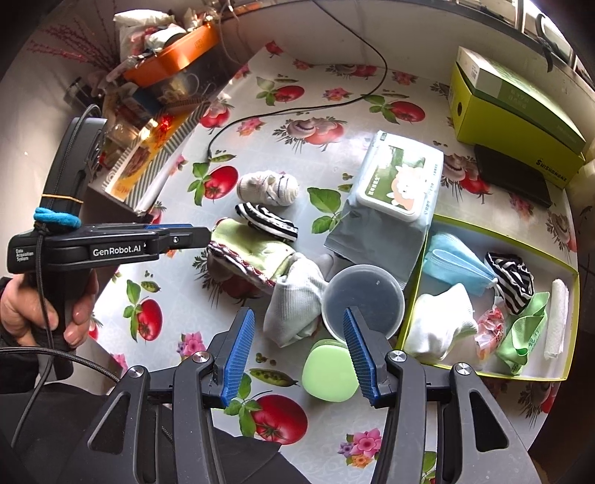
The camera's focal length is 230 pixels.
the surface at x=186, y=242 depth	176 mm
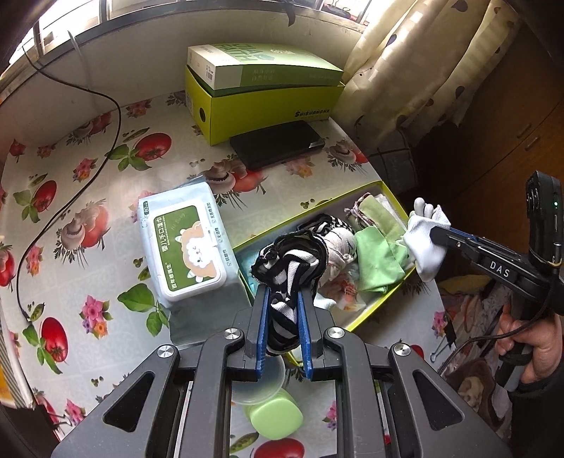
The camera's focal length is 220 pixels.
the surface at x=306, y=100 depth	338 mm
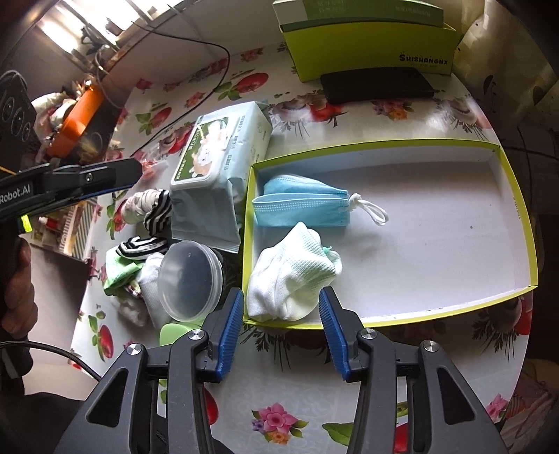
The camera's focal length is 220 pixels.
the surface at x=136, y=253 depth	227 mm
